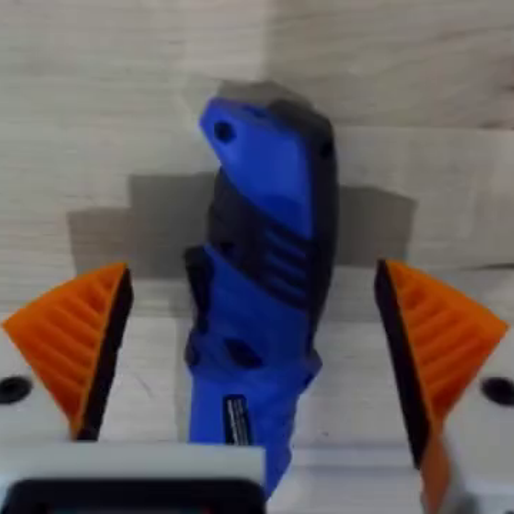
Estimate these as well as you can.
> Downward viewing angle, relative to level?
59°
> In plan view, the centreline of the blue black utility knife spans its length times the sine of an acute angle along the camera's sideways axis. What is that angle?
5°
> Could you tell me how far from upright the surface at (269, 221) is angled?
85°
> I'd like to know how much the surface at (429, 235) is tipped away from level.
0°
